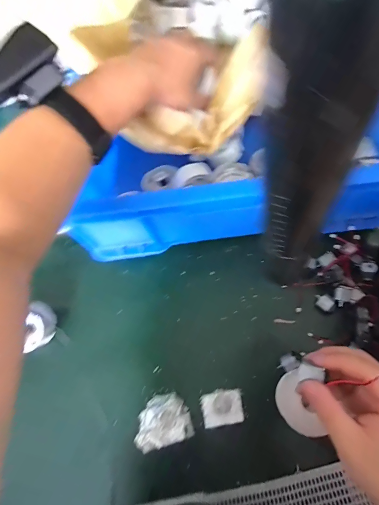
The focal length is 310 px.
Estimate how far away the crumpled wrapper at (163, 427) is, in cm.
36.5
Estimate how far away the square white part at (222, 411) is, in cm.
36.6
